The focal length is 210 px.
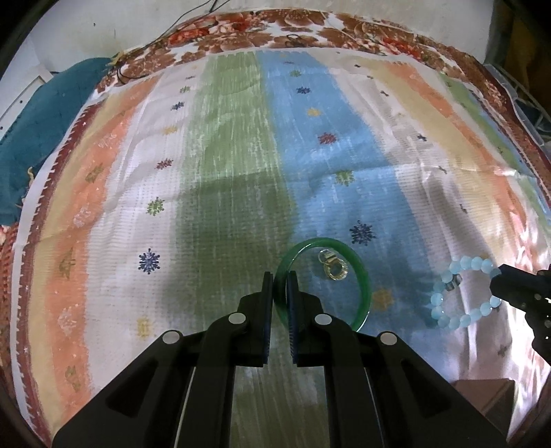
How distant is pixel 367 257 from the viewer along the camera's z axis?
0.16 meters

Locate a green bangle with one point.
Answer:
(362, 271)

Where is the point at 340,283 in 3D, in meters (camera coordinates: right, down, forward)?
(0.047, 0.043, 0.155)

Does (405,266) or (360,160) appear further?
(360,160)

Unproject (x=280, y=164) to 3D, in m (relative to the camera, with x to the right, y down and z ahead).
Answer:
(0.001, -0.063, 0.205)

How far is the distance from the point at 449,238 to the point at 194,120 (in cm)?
33.1

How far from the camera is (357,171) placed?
7.78 inches

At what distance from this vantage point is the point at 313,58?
1.103ft

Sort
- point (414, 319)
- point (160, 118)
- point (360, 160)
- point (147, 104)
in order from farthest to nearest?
point (147, 104), point (160, 118), point (360, 160), point (414, 319)

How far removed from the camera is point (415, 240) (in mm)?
165

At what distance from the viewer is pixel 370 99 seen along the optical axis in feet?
0.85

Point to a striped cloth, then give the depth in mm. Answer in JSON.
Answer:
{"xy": [241, 154], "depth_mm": 211}

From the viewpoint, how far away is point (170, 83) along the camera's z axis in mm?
302

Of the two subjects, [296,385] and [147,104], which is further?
[147,104]

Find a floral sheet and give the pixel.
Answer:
[241,30]

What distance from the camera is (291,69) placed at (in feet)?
0.99

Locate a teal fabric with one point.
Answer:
(41, 131)

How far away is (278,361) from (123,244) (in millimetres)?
172

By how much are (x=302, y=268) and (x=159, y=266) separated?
0.395 feet

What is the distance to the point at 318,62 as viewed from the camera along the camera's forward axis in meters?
0.33

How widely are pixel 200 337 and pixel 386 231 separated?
0.545ft
